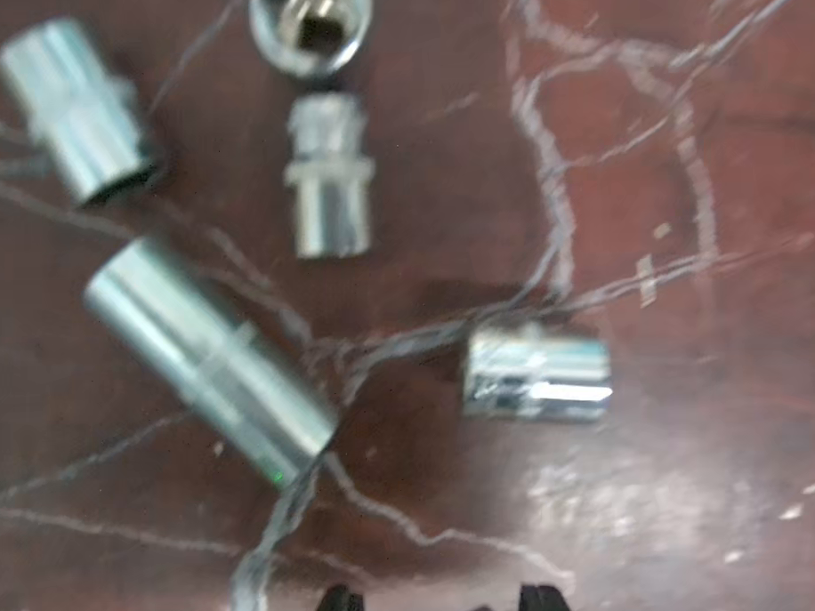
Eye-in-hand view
longest dimension the silver socket at <176, 323>
(in meters) A rough figure will do. Reply in plain English. -> Around 0.05 m long.
Let me know the depth of the smaller socket at <330, 171>. (in meters) A rough figure will do. Reply in plain English. -> That's 0.10 m.
